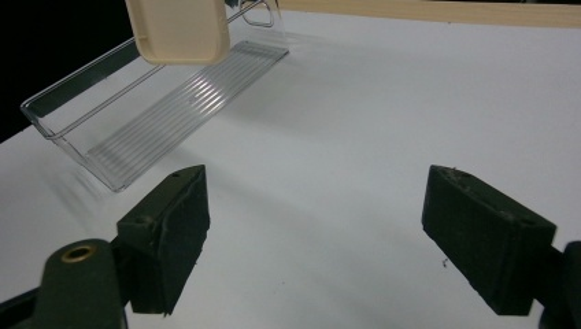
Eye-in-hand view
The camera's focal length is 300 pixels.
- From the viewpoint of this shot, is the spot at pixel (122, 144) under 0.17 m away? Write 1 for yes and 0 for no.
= 0
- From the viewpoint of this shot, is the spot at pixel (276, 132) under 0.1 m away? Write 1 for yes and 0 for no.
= 0
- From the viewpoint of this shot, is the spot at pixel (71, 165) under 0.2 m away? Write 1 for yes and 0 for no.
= 0
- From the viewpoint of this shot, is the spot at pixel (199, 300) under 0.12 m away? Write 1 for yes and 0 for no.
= 0
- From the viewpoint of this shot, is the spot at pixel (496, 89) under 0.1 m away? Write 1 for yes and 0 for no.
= 0
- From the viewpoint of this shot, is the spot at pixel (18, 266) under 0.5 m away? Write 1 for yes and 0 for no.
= 1
